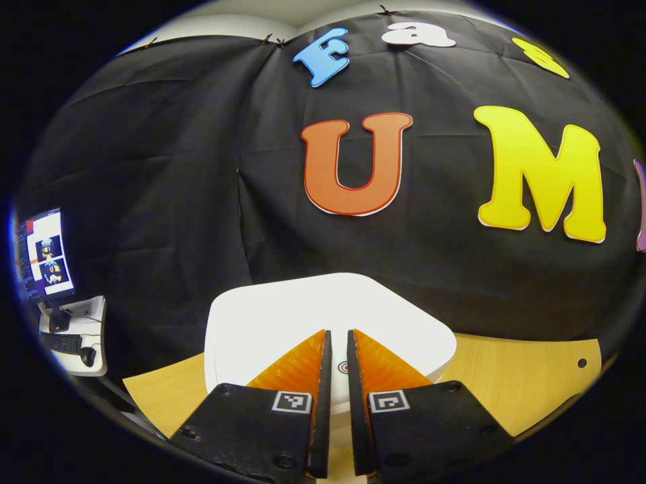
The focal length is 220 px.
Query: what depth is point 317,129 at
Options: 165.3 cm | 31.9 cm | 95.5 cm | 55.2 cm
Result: 55.2 cm
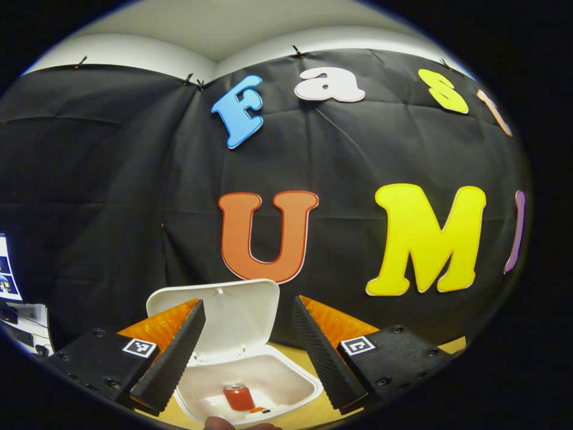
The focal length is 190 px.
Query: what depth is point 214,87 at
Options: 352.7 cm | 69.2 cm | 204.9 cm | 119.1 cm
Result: 69.2 cm
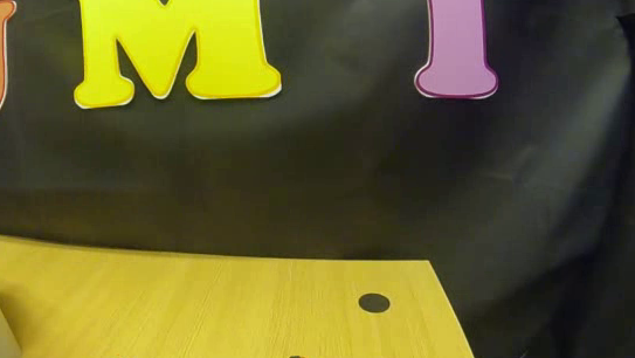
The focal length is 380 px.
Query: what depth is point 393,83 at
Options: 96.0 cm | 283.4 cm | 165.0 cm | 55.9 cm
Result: 55.9 cm
